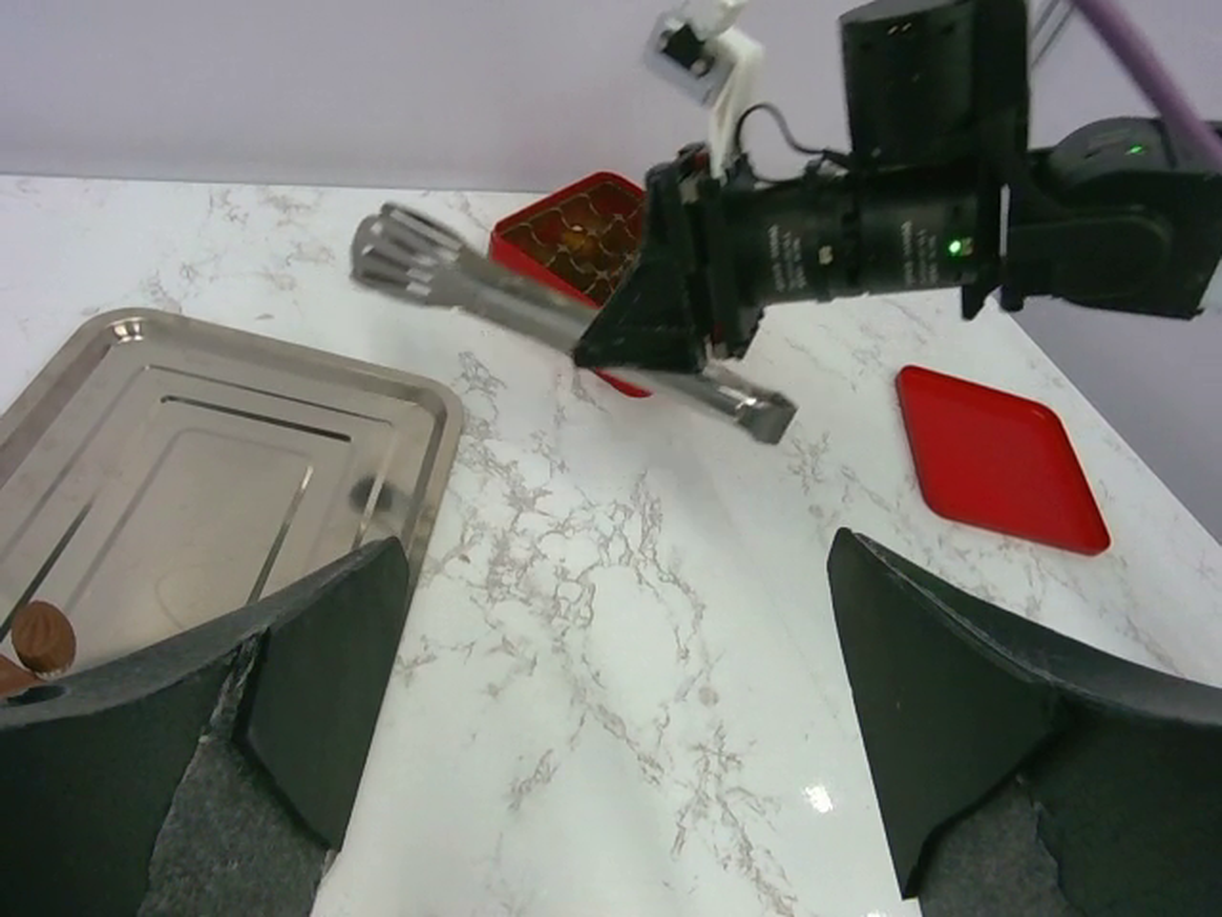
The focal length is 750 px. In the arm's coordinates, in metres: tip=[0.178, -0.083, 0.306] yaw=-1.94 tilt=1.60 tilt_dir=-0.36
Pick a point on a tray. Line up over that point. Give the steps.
Tray: at (193, 463)
Where the gripper would land: (454, 886)
Error right in the picture ≈ -0.196 m
Error up in the picture ≈ 0.224 m
Picture right, in the arm's axes = (cos(yaw), sin(yaw)) = (cos(-1.94), sin(-1.94)) = (-0.361, -0.933)
Picture up, in the arm's axes = (-sin(yaw), cos(yaw)) = (0.933, -0.361)
Move = error right * picture right + error up * picture up = -0.196 * (-0.361, -0.933) + 0.224 * (0.933, -0.361) = (0.280, 0.102) m
Goal = tip + move = (0.178, -0.083) + (0.280, 0.102) = (0.458, 0.019) m
Distance to move = sqrt(0.280^2 + 0.102^2) = 0.298 m
Lined up before the move (within 0.02 m)? 0.298 >= 0.02, so no
